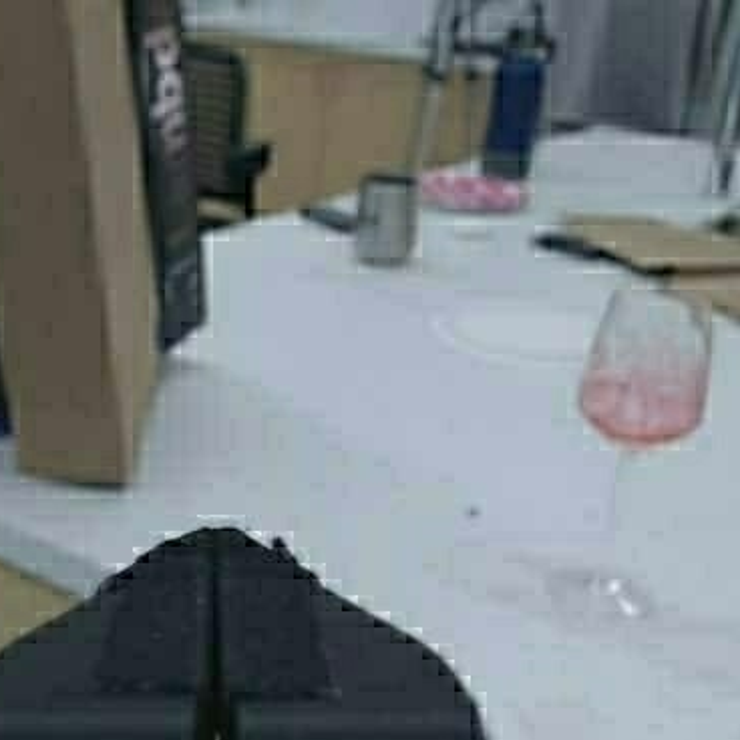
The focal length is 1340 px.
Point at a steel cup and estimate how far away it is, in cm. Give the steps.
Location: (385, 218)
Edge pixels: (383, 267), (390, 174)
Size in pixels = sqrt((390 - 383)^2 + (267 - 174)^2) = 93 px
Real size: about 11.4 cm
Distance = focal length * real size / size in pixels = 1340 * 11.4 / 93 = 164.3 cm
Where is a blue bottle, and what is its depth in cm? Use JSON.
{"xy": [513, 111], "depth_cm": 216.9}
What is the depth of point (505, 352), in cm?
140.2
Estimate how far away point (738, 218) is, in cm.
213.3
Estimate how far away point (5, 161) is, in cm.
95.1
